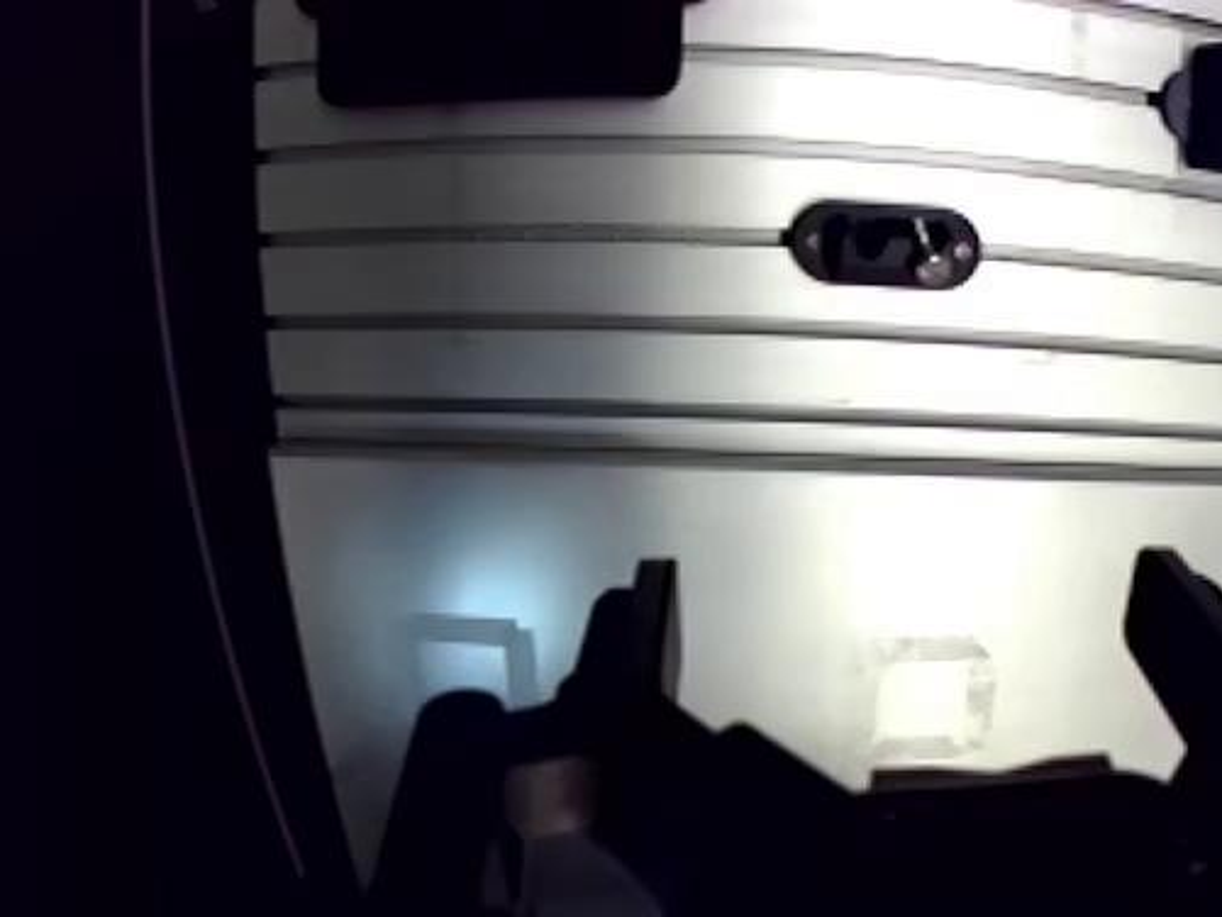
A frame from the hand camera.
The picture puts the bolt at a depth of 0.489 m.
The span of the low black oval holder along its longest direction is 0.109 m.
